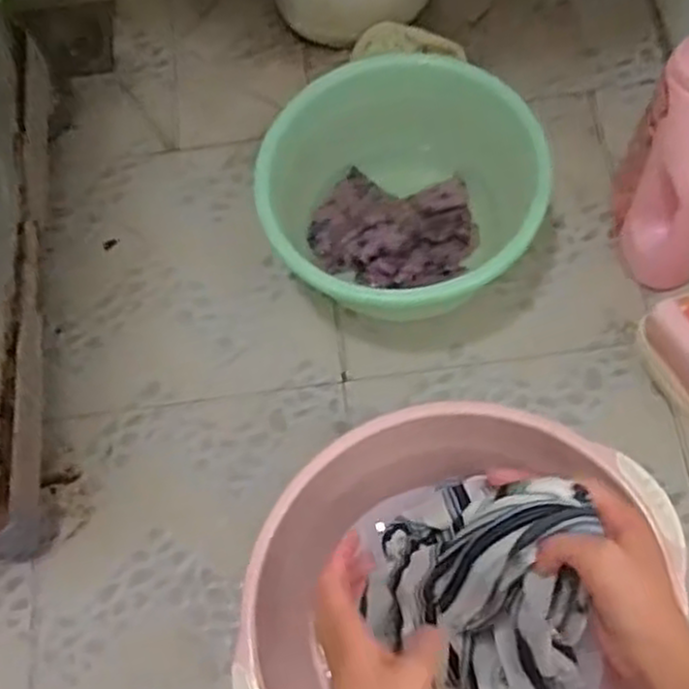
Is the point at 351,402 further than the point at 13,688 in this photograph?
Yes

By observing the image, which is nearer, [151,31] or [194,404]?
[194,404]

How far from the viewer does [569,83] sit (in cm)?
92.0

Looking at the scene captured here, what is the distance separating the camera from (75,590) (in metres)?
0.686

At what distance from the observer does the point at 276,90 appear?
0.938 meters

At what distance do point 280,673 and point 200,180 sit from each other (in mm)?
557

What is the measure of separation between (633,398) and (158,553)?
0.470m

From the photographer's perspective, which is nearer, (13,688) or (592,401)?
(13,688)

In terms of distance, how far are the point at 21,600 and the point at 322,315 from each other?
1.290ft

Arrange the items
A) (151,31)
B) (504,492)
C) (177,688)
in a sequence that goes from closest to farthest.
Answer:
(504,492) → (177,688) → (151,31)

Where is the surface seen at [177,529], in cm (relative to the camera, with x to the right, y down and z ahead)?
(-15.4, 17.4, 70.3)

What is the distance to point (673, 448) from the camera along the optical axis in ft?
2.288

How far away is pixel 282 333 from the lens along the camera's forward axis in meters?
0.792

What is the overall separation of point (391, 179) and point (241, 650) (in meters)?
0.511

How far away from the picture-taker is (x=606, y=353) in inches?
29.79

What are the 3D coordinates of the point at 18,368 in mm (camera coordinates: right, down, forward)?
(-288, 26, 700)

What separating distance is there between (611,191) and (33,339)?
0.596 meters

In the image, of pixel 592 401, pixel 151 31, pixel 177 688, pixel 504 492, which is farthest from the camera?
pixel 151 31

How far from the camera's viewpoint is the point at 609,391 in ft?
2.417

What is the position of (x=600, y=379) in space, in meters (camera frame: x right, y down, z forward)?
(0.249, 0.037, 0.745)

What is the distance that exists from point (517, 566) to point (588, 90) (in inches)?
25.48

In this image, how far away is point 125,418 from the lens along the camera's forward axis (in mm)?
761

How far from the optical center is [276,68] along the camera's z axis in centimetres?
94.7
